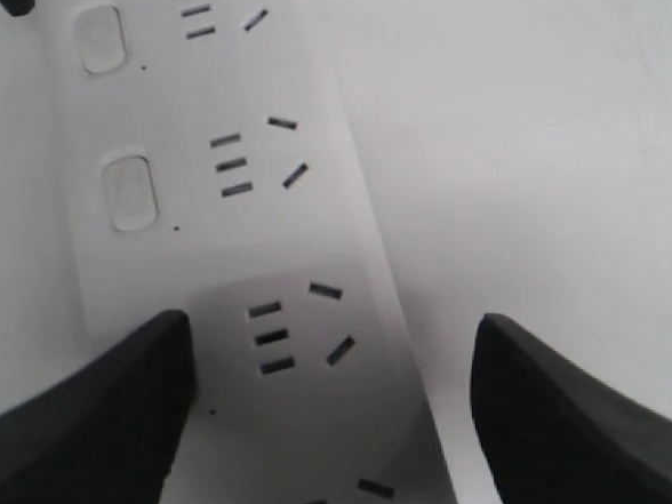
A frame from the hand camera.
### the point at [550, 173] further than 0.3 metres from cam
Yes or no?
No.

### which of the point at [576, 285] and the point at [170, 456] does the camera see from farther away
That's the point at [576, 285].

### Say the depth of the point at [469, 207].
0.146 metres.

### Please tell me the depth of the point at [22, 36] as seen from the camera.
0.158 metres or so.

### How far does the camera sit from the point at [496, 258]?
About 0.144 metres from the camera.

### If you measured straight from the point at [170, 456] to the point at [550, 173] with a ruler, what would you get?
Just about 0.111 metres.

